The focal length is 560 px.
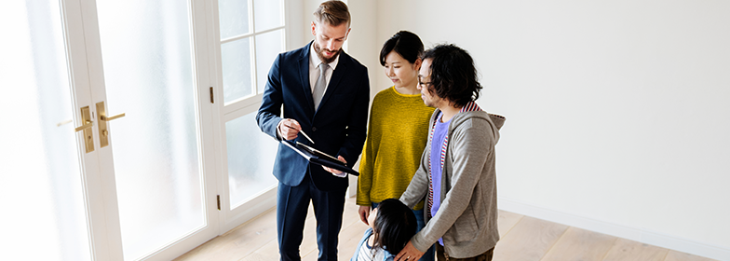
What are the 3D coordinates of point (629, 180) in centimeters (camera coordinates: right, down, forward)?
(157, 30, 333)

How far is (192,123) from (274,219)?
34.7 inches

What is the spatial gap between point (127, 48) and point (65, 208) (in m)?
0.75

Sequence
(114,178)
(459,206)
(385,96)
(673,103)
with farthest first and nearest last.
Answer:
(673,103)
(114,178)
(385,96)
(459,206)

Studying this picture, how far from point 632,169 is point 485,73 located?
105 cm

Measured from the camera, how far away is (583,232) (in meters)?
3.49

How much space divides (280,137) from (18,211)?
1092 mm

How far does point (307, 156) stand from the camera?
2029mm

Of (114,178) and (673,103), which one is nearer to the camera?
(114,178)

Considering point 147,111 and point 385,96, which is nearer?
point 385,96

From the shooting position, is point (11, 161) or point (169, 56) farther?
point (169, 56)

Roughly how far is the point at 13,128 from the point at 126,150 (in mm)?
549

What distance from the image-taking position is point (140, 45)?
2600 millimetres

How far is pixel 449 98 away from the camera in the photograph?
178 cm

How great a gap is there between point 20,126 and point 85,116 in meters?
0.26

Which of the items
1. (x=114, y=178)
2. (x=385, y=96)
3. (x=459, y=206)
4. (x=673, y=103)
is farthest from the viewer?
(x=673, y=103)

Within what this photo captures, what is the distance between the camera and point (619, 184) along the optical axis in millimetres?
3363

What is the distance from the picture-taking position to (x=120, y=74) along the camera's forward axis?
100 inches

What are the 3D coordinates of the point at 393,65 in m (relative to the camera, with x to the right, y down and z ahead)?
(0.11, -0.24, 2.08)

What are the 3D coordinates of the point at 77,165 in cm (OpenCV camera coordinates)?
(-125, 15, 243)

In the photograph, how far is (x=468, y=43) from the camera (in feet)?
11.9

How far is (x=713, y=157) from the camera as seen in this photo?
308cm

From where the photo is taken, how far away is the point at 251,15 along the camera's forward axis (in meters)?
3.18
